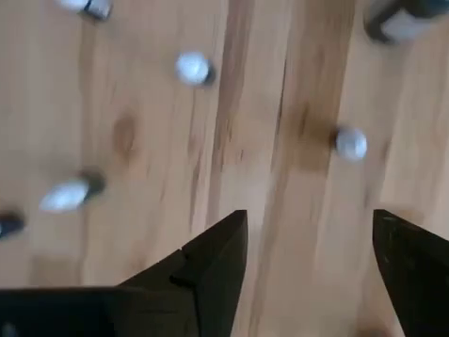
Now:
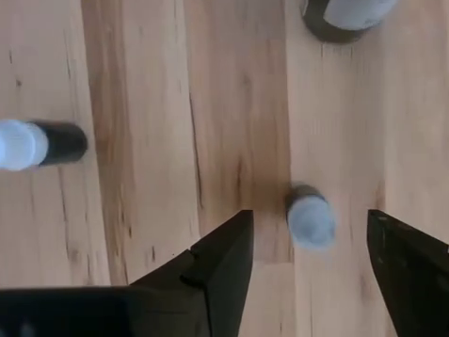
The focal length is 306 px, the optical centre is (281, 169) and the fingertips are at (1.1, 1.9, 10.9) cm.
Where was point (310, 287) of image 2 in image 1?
[334, 192]
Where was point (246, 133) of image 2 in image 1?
[314, 90]
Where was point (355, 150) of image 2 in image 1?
[379, 110]
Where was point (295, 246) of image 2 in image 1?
[331, 163]
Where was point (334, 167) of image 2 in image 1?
[364, 119]
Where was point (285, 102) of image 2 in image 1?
[343, 73]
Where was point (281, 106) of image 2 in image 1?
[340, 76]
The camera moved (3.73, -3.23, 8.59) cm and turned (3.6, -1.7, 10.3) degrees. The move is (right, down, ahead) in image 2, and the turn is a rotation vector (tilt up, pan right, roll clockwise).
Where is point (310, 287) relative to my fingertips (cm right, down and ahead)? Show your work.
In image 1: (334, 192)
Lens distortion: small
Without the rotation = (334, 192) rotated by (-3.6, 1.7, -10.3) degrees = (349, 201)
Disparity in y = 201 - 287 = -86 px
Pixels from centre = 201 - 169 = 32 px
Depth = (focal length * move down - pixels from centre * move ahead) / disparity = (306 * (-3.23) - 32 * 8.59) / (-86) = (-988.38 - 274.88) / (-86) = -1263.26 / (-86) = 14.7 cm
Right of the camera = (x - centre x) * depth / focal length = (310 - 281) * 14.7 / 306 = 1.4 cm
Down from the camera = (y - centre y) * depth / focal length = (287 - 169) * 14.7 / 306 = 5.7 cm
Offset = (right, down, depth) - fingertips = (1.4, 5.7, 14.7) - (1.1, 1.9, 10.9) = (0.3, 3.8, 3.8) cm
Would the fingertips close on that exact spot? no
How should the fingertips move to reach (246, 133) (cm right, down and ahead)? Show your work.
In image 1: (314, 90)
Lens distortion: small
Without the rotation = (314, 90) rotated by (-3.6, 1.7, -10.3) degrees = (310, 105)
Disparity in x = 310 - 246 = 64 px
Pixels from centre = 310 - 281 = 29 px
Depth = (focal length * move right - pixels from centre * move ahead) / disparity = (306 * 3.73 - 29 * 8.59) / 64 = (1141.38 - 249.11) / 64 = 892.27 / 64 = 13.9 cm
Right of the camera = (x - centre x) * depth / focal length = (246 - 281) * 13.9 / 306 = -1.6 cm
Down from the camera = (y - centre y) * depth / focal length = (133 - 169) * 13.9 / 306 = -1.6 cm
Offset = (right, down, depth) - fingertips = (-1.6, -1.6, 13.9) - (1.1, 1.9, 10.9) = (-2.7, -3.5, 3.0) cm
Would the fingertips close on that exact spot? no
